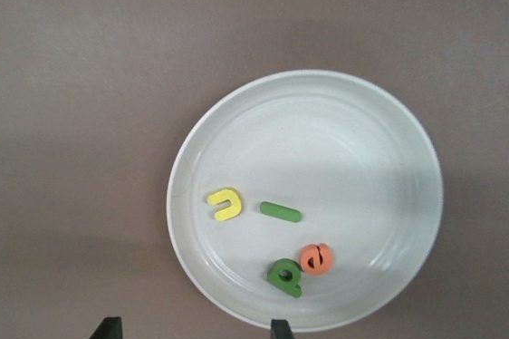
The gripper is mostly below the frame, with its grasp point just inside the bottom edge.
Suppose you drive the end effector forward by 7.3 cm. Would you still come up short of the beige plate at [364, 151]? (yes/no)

Yes.

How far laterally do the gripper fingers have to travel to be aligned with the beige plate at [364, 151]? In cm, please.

right by 11.7

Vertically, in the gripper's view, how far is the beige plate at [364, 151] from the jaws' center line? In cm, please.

up by 8.9

